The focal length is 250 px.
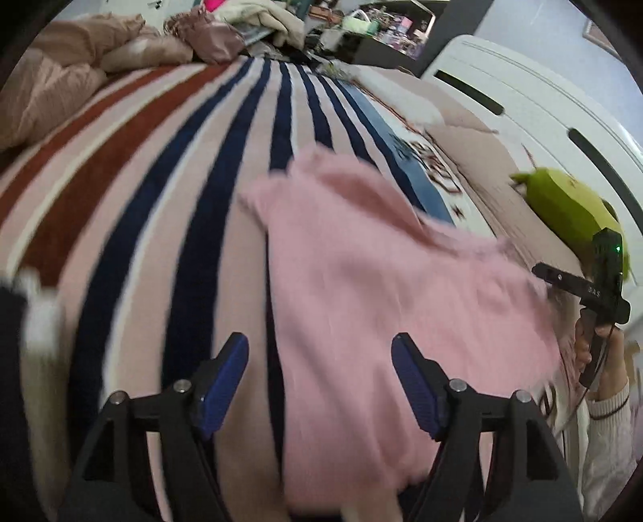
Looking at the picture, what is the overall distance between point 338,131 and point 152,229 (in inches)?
14.95

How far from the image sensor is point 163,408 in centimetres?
5.7

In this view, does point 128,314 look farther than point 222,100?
No

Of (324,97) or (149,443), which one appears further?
(324,97)

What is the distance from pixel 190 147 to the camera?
0.809ft

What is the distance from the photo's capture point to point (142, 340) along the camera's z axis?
0.120m

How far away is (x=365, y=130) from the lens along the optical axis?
470 millimetres

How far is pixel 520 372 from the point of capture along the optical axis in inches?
7.38

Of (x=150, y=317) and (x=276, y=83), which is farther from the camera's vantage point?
(x=276, y=83)

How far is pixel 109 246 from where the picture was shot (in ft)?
0.463

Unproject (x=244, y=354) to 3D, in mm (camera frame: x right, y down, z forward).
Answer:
(-36, 40, 110)

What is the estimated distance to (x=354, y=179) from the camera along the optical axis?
0.227m

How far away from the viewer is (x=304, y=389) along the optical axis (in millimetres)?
135

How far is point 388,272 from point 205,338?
145 mm

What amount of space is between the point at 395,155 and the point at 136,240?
0.453 metres

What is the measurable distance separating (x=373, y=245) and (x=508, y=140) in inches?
33.47

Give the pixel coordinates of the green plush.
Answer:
(562, 208)

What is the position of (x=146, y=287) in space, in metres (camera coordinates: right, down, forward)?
(-0.119, 0.011, 0.140)
